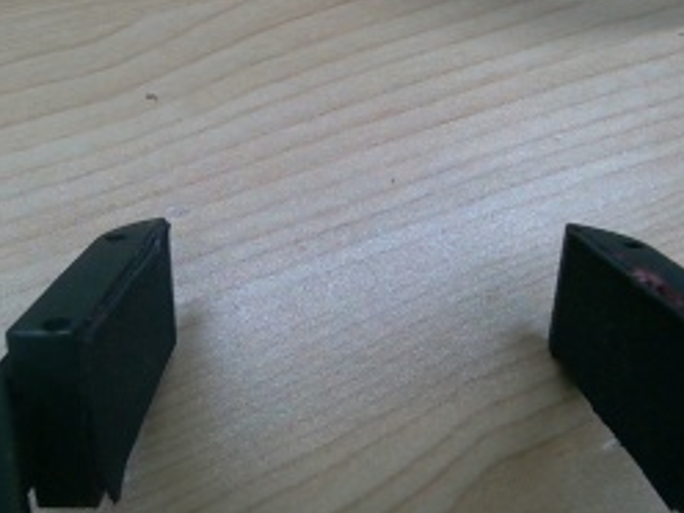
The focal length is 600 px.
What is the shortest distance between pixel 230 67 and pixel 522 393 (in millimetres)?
93

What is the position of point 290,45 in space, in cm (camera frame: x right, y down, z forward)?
(-1.2, -5.0, 14.0)

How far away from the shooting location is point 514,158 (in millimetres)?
129

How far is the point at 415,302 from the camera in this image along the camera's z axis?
0.112 meters

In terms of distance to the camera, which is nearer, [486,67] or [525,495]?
[525,495]

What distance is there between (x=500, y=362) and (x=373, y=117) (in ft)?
0.192

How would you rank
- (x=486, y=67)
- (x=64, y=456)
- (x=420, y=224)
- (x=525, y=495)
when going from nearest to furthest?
(x=64, y=456) < (x=525, y=495) < (x=420, y=224) < (x=486, y=67)

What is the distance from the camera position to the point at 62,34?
137 millimetres

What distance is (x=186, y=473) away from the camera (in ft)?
0.315

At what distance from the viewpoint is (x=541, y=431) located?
0.103m

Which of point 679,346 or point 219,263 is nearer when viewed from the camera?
point 679,346

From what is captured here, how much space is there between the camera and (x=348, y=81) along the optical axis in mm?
136

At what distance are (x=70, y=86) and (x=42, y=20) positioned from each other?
24mm

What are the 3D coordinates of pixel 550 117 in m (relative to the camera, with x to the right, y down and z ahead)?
(0.046, -0.031, 0.135)

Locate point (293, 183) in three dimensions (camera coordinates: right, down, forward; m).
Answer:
(-0.010, -0.015, 0.122)

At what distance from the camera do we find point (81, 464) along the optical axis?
0.211ft

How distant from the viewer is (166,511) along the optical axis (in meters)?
0.093

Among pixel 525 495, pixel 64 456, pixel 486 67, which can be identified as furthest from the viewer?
pixel 486 67

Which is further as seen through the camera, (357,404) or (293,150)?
(293,150)

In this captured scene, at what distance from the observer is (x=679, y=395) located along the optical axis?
0.217ft

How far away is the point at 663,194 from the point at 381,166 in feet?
0.192

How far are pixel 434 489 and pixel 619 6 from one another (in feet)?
0.417
